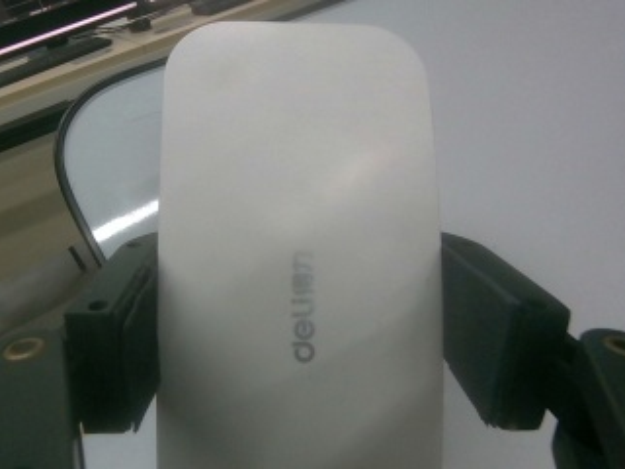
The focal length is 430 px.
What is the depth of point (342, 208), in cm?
9.0
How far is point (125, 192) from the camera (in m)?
0.150
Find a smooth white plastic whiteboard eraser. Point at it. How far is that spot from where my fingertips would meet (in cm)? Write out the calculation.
Where the fingertips would meet: pixel (292, 262), depth ≈ 11.4 cm
Smooth white plastic whiteboard eraser: pixel (299, 305), depth ≈ 8.7 cm
Forward = object depth - fingertip depth = 8.7 - 11.4 = -2.7 cm
Right of the fingertips ≈ -0.1 cm
Down from the fingertips ≈ 0.7 cm
Distance = √(forward² + right² + down²) = √((-2.7)² + (-0.1)² + 0.7²) = 2.8 cm
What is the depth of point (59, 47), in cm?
156.4
